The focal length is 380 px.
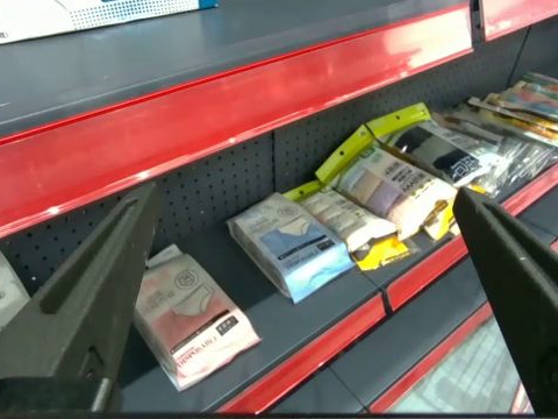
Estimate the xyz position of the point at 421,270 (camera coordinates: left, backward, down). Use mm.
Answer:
(-248, -656, 107)

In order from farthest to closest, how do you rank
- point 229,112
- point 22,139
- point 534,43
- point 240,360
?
point 534,43 → point 240,360 → point 229,112 → point 22,139

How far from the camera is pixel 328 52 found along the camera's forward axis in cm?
25.0

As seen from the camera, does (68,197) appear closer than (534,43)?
Yes

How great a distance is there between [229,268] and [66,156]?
47.5 cm

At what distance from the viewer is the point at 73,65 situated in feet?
0.702

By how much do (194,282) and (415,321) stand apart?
2.234ft

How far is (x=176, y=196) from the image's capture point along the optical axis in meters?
0.656

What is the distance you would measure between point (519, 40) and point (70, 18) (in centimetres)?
117.6

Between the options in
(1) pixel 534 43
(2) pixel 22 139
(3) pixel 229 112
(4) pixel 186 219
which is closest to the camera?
(2) pixel 22 139

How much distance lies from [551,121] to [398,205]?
0.566 meters

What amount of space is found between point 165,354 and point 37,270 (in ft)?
0.816

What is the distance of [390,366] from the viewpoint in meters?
0.920

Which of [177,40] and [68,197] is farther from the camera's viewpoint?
[177,40]

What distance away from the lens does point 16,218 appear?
0.584ft

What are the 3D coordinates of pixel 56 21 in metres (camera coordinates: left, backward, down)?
(0.149, -0.254, -0.126)

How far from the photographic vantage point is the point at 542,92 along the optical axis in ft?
3.483

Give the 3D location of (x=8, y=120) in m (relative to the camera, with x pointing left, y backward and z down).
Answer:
(0.123, -0.171, -0.040)

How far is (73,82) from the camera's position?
7.69 inches

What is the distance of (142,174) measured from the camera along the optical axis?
0.202 m

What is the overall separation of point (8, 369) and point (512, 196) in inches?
33.56

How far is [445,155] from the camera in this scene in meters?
0.705

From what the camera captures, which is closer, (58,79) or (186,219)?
(58,79)
